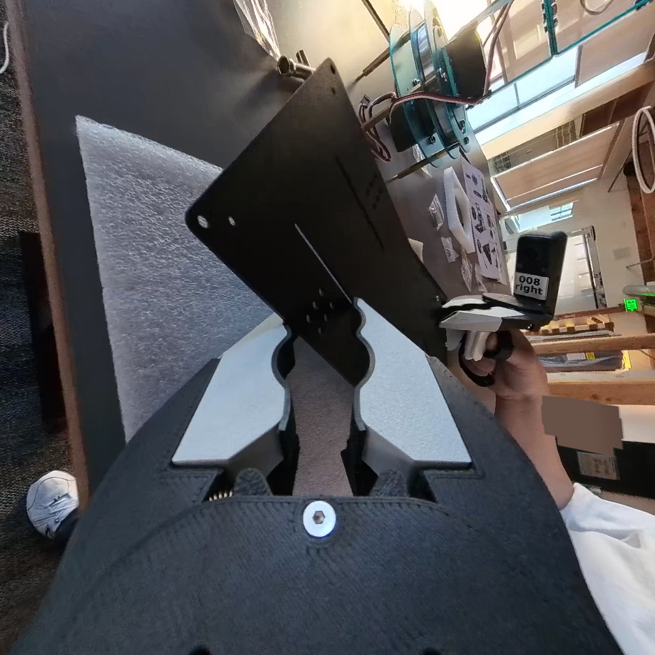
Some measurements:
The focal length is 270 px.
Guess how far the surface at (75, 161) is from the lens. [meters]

0.094 meters.

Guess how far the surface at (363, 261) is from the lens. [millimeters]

Somewhere near 166 millimeters.

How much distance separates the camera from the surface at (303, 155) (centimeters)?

It's roughly 12.7 centimeters from the lens.

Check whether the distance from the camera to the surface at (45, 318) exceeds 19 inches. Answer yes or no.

yes

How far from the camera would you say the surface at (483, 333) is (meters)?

That's 0.292 meters.

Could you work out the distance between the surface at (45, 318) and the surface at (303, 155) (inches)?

Around 42.6 inches, point to point.

